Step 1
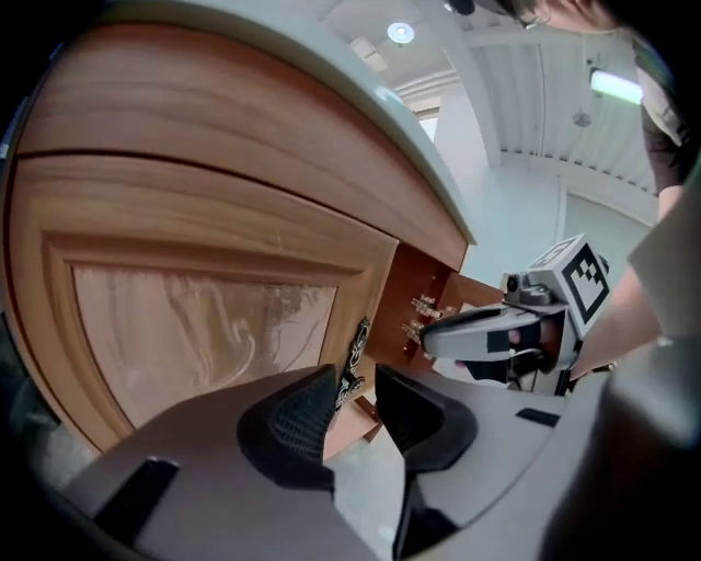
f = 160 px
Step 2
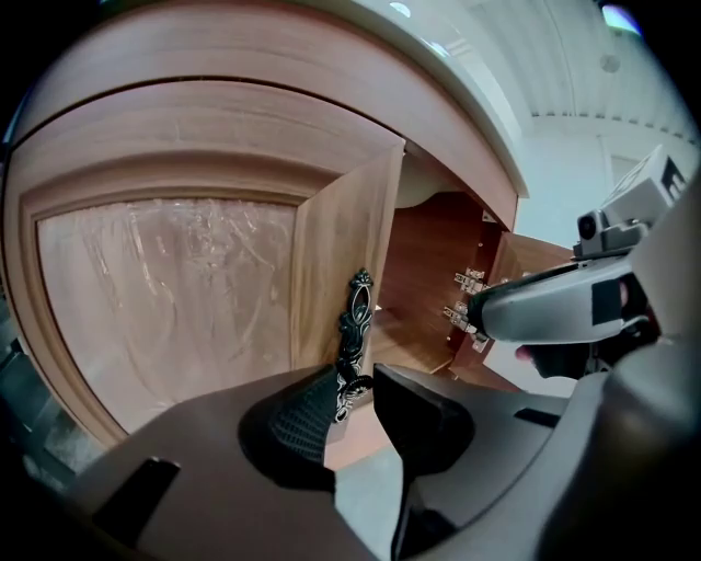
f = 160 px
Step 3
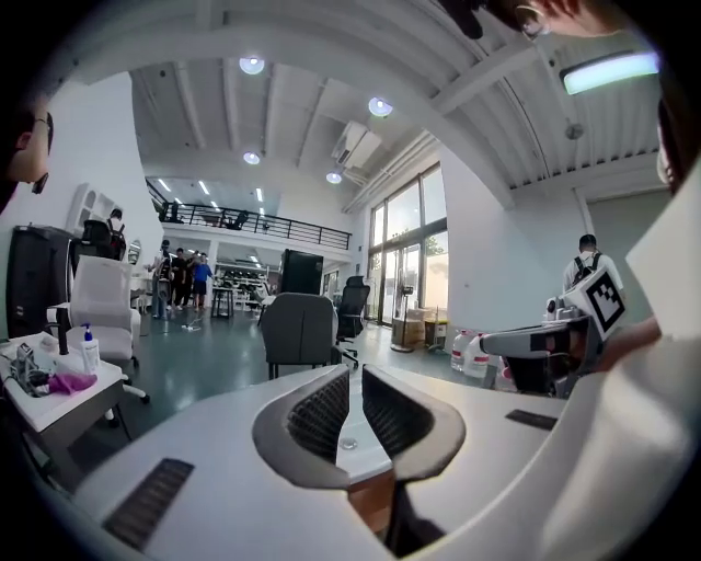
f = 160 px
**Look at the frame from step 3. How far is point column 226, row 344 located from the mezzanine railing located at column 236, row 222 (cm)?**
The distance from point column 226, row 344 to the mezzanine railing located at column 236, row 222 is 504.5 cm.

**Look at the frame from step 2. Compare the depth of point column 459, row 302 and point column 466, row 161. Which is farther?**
Of point column 459, row 302 and point column 466, row 161, the one with the larger depth is point column 459, row 302.

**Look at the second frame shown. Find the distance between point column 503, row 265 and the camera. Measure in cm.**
In camera coordinates, point column 503, row 265 has a depth of 22.9 cm.

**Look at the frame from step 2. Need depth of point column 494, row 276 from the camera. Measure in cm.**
Point column 494, row 276 sits 24.6 cm from the camera.

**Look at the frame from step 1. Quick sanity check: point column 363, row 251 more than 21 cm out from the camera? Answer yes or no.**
no

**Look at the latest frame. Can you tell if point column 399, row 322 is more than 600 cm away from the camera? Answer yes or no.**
no

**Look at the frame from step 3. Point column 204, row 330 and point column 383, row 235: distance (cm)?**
The distance separating point column 204, row 330 and point column 383, row 235 is roughly 528.7 cm.

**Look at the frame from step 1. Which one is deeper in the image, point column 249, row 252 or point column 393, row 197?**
In terms of distance to the camera, between point column 393, row 197 and point column 249, row 252 the larger belongs to point column 393, row 197.

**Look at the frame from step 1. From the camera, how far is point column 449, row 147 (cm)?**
Looking through the camera, point column 449, row 147 is about 226.0 cm away.

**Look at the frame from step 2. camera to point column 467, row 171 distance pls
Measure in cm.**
Looking through the camera, point column 467, row 171 is about 11.3 cm away.

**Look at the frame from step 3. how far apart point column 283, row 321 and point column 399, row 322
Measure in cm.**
Going straight from point column 283, row 321 to point column 399, row 322 covers 264.8 cm.

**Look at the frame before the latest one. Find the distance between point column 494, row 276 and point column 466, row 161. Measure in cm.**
The actual distance between point column 494, row 276 and point column 466, row 161 is close to 23.1 cm.

